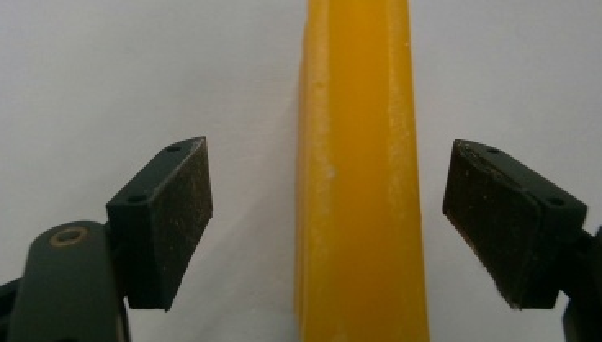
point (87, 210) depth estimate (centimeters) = 15.1
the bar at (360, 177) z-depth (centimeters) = 8.7
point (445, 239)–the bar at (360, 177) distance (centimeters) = 8.8
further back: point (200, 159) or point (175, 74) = point (175, 74)
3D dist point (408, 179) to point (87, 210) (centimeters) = 13.3
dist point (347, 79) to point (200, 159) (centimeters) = 4.6
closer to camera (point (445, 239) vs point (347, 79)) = point (347, 79)
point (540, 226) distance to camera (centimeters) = 7.1
